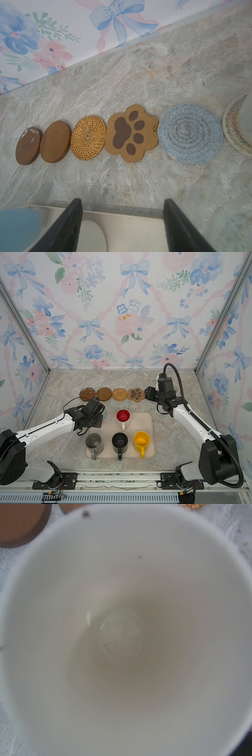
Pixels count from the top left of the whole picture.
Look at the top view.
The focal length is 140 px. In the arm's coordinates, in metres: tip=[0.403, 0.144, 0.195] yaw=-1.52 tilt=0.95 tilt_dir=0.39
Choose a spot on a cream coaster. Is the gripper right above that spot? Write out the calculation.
Cream coaster: pixel (233, 128)
Going straight down, the gripper lands at: (164, 196)
Offset right in the image ≈ 0.122 m
Offset up in the image ≈ 0.093 m
Image right, in the arm's axes = (cos(yaw), sin(yaw)) = (cos(-1.52), sin(-1.52)) = (0.051, -0.999)
Image up, in the arm's axes = (-sin(yaw), cos(yaw)) = (0.999, 0.051)
Move = offset right × image right + offset up × image up = 0.122 × (0.051, -0.999) + 0.093 × (0.999, 0.051) = (0.099, -0.117) m
New position = tip + move = (0.403, 0.144) + (0.099, -0.117) = (0.502, 0.027) m
Length of the move = √(0.099² + (-0.117)²) = 0.153 m
Lined up (within 0.02 m)? 0.153 ≥ 0.02, so no
